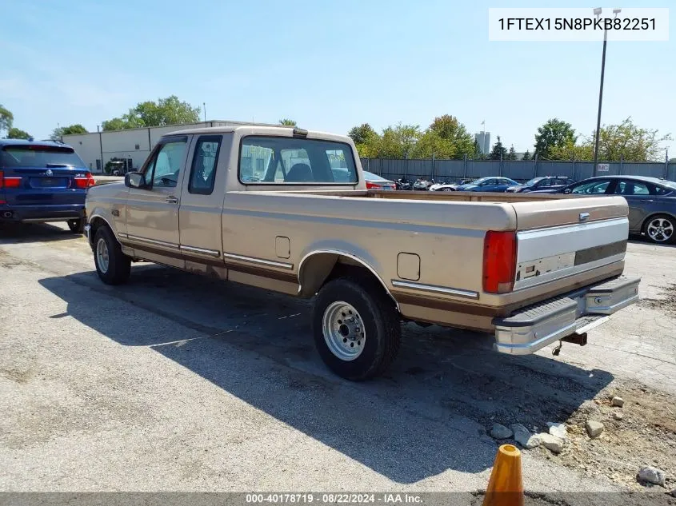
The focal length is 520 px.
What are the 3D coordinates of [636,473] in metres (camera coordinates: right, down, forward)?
(1.74, 1.28, 3.05)

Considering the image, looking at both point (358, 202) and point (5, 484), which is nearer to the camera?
point (5, 484)

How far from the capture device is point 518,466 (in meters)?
2.36

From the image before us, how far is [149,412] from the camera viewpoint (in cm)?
370

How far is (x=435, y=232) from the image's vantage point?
3.47m

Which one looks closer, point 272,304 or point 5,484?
point 5,484

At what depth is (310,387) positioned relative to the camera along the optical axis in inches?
163

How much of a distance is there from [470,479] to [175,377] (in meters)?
2.49

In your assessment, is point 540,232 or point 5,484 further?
point 540,232

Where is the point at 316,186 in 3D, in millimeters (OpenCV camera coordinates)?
(-250, -768, 6066)

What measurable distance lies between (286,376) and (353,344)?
0.62 m

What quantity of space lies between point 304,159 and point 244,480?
151 inches

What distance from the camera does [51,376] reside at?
4.29 metres

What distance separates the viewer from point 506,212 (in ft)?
10.5

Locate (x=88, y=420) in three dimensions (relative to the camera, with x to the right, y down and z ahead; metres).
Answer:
(-1.70, 1.15, 3.58)

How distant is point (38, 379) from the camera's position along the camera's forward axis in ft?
13.9

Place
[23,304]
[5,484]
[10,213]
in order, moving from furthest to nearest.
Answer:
[10,213] > [23,304] > [5,484]

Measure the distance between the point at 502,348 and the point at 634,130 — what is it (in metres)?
43.8

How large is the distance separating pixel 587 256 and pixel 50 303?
238 inches

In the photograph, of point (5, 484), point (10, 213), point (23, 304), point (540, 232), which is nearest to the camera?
point (5, 484)

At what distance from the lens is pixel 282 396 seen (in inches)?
156

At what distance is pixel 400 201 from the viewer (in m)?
3.76

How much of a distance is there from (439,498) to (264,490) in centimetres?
94
